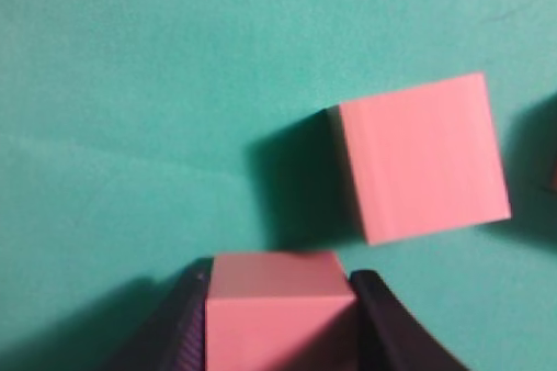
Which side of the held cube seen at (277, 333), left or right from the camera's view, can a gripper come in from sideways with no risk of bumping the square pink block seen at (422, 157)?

left

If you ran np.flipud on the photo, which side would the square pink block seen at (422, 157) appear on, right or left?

right

